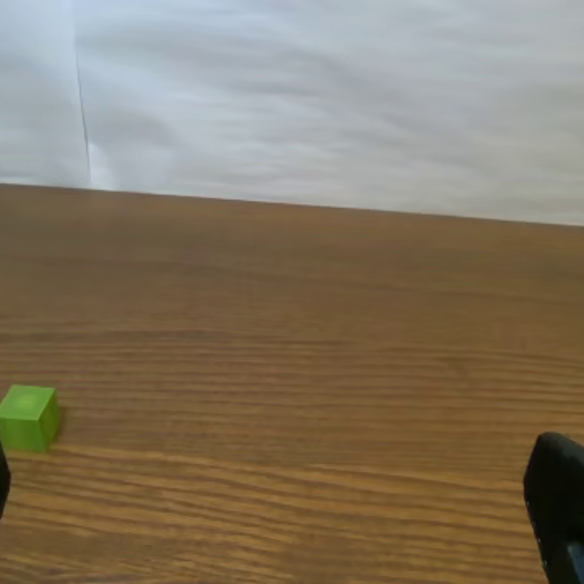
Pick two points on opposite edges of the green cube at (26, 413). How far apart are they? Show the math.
Real size ≈ 3.8 cm
Edge pixels: (26, 386), (26, 451)
Size in the image = 451 − 386 = 65 px
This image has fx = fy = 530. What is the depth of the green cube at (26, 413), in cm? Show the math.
Depth = focal length × real size ÷ size in the image = 530 × 3.8 ÷ 65 = 31.0 cm
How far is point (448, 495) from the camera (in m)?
0.300
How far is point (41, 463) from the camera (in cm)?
30.3
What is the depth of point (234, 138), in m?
0.601
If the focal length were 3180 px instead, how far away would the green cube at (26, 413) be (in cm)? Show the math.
Depth = focal length × real size ÷ size in the image = 3180 × 3.8 ÷ 65 = 185.9 cm
